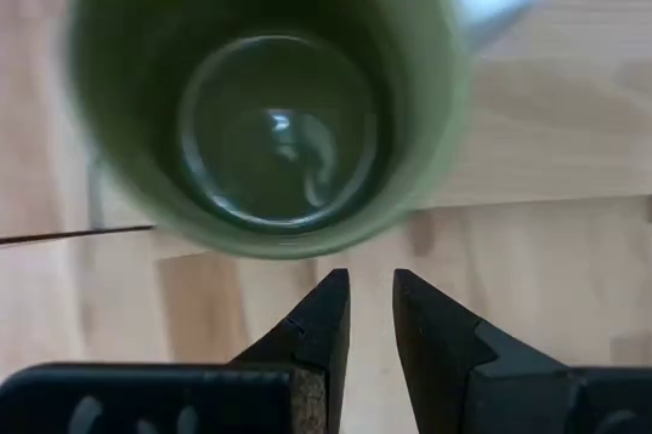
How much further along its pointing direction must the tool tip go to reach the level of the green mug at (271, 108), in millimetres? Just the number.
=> 49
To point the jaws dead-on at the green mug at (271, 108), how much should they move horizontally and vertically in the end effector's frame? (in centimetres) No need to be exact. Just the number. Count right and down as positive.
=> [-3, -4]
